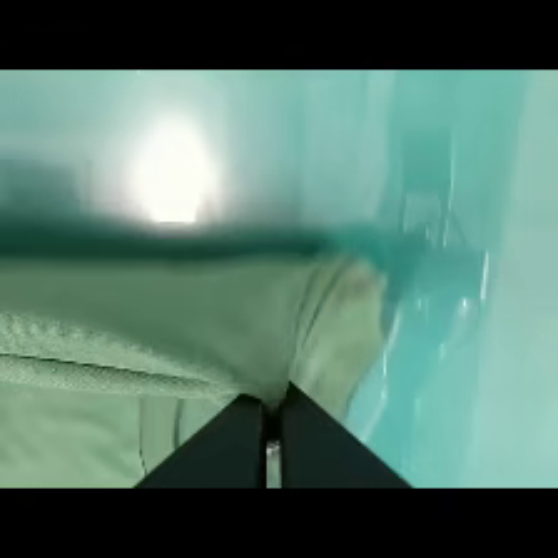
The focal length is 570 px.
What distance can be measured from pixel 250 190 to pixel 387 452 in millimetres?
141

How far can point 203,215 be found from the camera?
0.856ft

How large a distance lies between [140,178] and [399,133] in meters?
0.115

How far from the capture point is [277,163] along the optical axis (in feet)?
0.819

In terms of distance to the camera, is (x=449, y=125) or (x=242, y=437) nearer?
(x=242, y=437)

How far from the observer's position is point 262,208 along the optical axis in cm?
25.6

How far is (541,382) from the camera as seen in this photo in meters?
0.254

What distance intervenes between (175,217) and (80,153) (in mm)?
53

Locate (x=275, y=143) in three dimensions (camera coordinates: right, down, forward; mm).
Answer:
(14, -72, 248)

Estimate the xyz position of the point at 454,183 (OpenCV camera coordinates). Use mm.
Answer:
(89, -53, 240)

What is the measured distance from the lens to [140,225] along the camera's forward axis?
0.265 metres

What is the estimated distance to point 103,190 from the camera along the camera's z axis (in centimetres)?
26.5

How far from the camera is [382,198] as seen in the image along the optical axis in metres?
0.246

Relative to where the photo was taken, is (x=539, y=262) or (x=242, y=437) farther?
(x=539, y=262)

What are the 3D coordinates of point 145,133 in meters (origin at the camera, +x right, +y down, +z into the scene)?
(-0.043, -0.079, 0.255)

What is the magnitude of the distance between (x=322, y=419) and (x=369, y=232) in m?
0.135

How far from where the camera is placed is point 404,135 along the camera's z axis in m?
0.239

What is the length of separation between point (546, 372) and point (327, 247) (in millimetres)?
111

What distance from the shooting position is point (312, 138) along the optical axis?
0.245 meters
